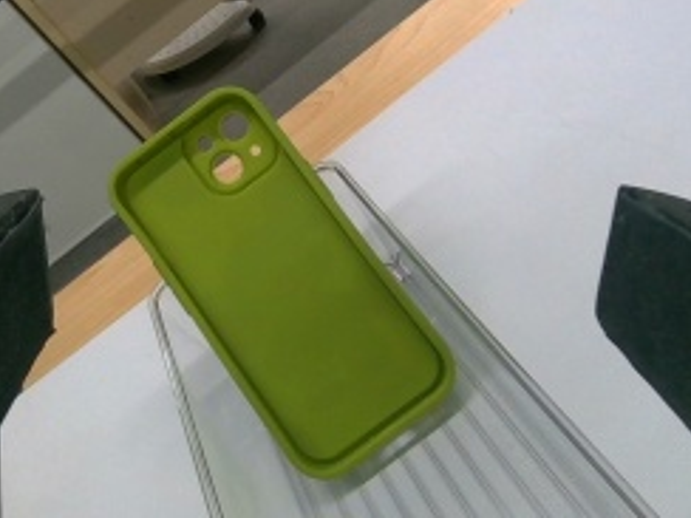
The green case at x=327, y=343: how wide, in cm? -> roughly 7.5 centimeters
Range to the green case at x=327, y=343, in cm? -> roughly 25.0 centimeters
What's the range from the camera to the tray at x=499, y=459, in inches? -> roughly 8.6 inches
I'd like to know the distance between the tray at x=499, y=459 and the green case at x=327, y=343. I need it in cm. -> roughly 7.4 centimeters
